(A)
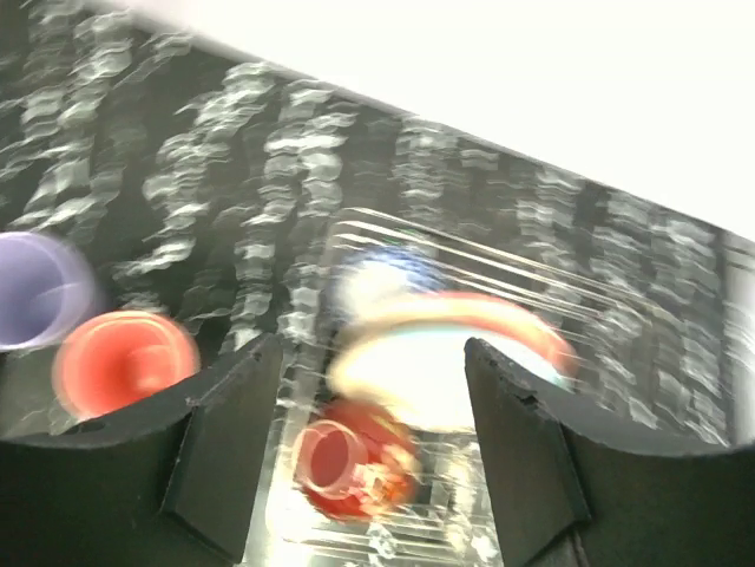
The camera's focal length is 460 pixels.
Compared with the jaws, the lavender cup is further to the left in the image.
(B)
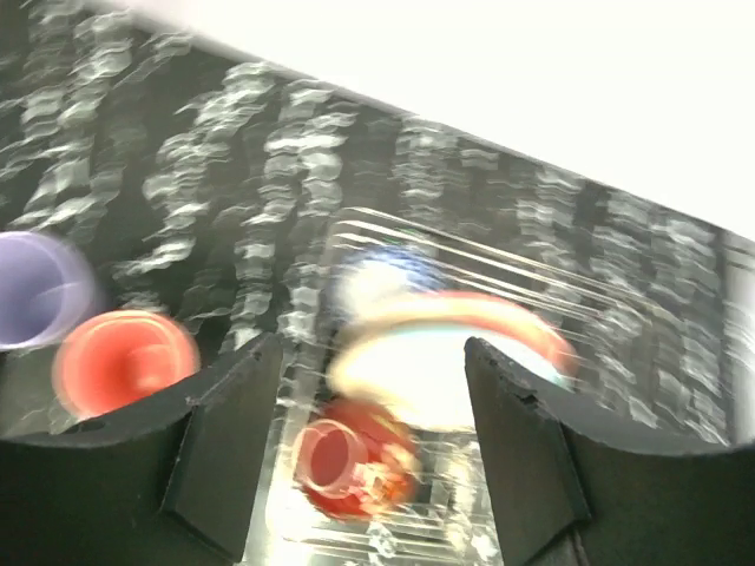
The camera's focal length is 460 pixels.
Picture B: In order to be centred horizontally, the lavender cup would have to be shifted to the right.
